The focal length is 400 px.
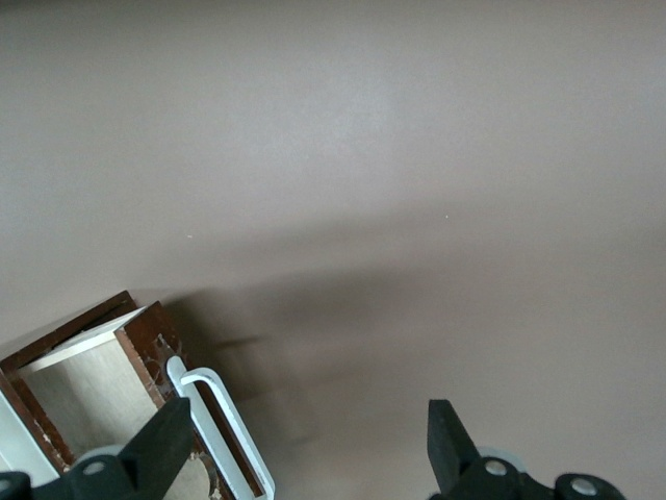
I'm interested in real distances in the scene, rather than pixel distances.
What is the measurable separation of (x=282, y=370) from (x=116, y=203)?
30.9cm

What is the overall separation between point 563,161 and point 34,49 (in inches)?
25.34

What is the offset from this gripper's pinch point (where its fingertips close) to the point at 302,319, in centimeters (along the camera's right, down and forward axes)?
(-3.4, 3.3, 38.2)

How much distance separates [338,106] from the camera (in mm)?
482

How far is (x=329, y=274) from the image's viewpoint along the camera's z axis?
1.741ft

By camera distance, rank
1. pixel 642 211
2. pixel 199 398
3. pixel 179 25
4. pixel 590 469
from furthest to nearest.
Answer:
pixel 590 469, pixel 642 211, pixel 179 25, pixel 199 398

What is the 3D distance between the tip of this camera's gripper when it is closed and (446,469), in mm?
63

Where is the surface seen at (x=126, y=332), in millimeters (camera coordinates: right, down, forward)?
(-181, 66, 346)

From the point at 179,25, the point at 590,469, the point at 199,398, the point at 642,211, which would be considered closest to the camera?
the point at 199,398

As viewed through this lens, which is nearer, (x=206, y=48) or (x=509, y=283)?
(x=206, y=48)

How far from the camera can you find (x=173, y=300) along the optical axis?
0.539m

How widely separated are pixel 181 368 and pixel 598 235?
52.7 centimetres

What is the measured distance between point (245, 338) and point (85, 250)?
0.774ft

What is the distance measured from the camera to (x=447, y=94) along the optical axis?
1.573 ft

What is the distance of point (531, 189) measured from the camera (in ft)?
1.659

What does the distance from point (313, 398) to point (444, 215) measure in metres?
0.312

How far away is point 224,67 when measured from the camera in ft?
1.546

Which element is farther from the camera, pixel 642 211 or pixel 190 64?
pixel 642 211

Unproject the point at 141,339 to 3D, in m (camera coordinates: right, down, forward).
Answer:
(-0.176, 0.075, 0.362)

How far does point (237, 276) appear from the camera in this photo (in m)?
0.531

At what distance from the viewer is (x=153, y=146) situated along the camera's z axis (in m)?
0.492

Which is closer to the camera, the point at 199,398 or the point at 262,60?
the point at 199,398

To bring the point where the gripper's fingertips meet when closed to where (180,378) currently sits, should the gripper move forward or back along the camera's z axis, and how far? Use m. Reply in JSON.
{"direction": "forward", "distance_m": 0.224}

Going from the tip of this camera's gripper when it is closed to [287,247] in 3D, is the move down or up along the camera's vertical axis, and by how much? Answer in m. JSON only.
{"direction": "up", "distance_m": 0.063}

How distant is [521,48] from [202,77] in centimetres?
37.6

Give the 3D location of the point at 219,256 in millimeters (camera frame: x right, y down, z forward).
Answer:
(-152, 1, 524)

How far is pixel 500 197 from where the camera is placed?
20.00 inches
